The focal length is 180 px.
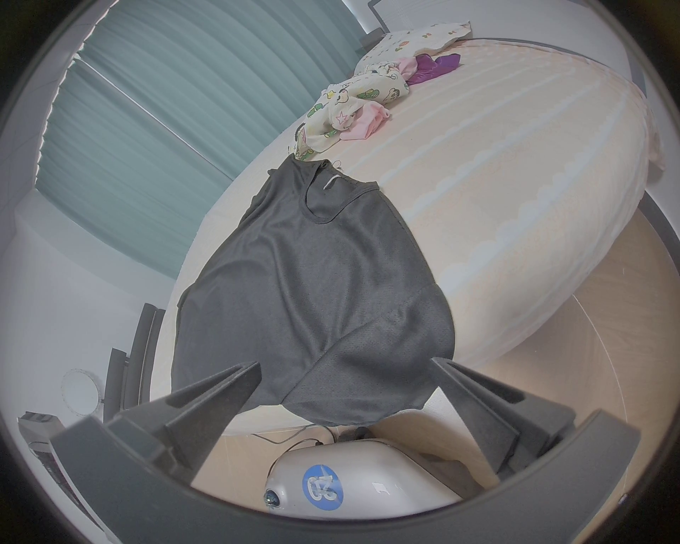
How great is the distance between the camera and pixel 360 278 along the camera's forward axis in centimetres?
16.0

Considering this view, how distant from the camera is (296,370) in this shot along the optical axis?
157 mm

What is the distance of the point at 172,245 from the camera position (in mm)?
1702

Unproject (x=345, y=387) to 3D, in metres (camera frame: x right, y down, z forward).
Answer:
(0.005, 0.093, 0.134)

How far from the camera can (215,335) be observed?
0.885 ft

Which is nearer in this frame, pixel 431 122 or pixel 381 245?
pixel 381 245

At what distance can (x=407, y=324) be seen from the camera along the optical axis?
12.2cm

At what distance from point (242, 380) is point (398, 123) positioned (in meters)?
0.39

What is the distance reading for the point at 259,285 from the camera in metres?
0.25

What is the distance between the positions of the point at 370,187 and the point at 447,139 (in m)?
0.13

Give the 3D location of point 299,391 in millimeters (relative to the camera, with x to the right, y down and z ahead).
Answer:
(-36, 107, 147)

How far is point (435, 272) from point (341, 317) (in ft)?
0.28

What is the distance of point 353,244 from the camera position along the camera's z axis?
180 millimetres

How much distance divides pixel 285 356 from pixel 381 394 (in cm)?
9.9

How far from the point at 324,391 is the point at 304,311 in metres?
0.08

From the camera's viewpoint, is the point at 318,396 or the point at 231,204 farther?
the point at 231,204

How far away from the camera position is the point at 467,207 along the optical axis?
0.439 ft

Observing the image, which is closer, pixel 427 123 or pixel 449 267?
pixel 449 267

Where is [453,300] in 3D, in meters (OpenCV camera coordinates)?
(0.081, 0.020, 0.118)

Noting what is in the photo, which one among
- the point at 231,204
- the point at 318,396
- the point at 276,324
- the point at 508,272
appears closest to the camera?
the point at 508,272

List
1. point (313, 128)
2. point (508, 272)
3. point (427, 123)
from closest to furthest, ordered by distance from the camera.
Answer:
point (508, 272) < point (427, 123) < point (313, 128)

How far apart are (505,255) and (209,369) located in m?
0.40

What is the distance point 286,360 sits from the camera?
16.9 cm
